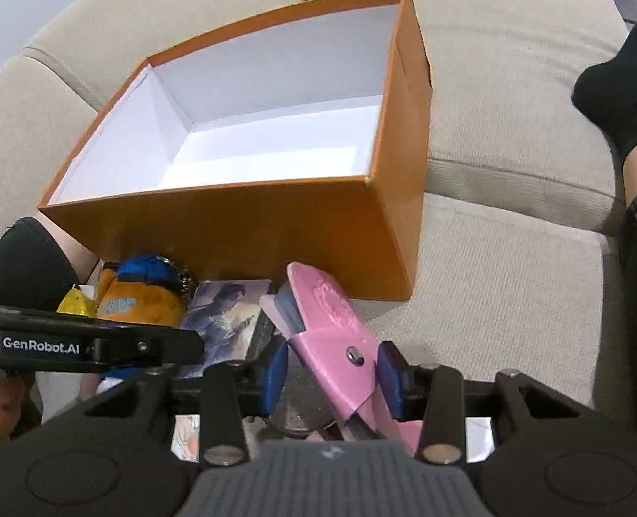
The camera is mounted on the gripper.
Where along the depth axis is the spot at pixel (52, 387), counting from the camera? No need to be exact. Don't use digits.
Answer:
Twenty-six centimetres.
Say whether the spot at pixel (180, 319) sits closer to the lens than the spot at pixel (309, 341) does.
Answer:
No.
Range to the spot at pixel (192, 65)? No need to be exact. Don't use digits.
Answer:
Thirty-three centimetres.
